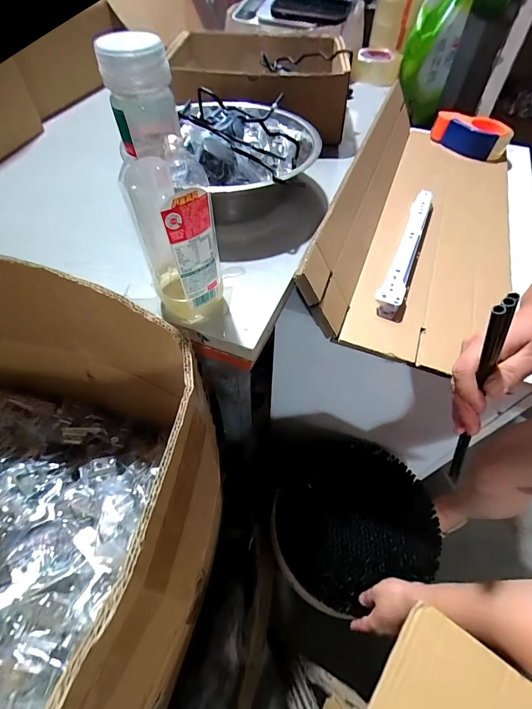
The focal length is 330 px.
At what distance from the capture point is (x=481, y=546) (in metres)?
0.97

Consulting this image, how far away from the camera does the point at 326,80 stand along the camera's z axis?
50.3 centimetres

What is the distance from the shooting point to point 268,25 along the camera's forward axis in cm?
81.9

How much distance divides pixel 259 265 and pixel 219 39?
20.11 inches

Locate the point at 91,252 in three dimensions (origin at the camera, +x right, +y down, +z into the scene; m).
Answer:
(-0.213, -0.125, 0.409)

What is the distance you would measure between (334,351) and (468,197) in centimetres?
42.2

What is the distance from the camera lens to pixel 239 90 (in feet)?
1.77

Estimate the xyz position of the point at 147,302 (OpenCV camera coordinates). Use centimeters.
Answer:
(-12.8, -5.6, 36.2)

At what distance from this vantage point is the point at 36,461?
0.47 m

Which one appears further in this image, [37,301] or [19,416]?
[19,416]

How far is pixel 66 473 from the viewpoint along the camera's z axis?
0.47 m

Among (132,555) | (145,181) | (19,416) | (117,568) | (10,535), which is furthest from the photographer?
(19,416)

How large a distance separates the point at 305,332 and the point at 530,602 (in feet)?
1.26

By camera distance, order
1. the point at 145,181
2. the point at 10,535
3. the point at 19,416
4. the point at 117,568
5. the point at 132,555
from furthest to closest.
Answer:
1. the point at 19,416
2. the point at 10,535
3. the point at 117,568
4. the point at 145,181
5. the point at 132,555

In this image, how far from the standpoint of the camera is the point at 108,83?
0.20m

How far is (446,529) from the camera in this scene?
0.92 m

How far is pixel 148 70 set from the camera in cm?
19.2

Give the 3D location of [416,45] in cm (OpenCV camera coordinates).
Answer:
(32.7, -67.4, 73.0)

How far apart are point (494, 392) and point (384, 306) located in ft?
0.60

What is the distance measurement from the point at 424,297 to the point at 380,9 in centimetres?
71.9

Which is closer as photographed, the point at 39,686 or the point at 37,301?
the point at 39,686

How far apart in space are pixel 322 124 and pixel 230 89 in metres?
0.18

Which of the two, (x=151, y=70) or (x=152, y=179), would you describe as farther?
(x=152, y=179)
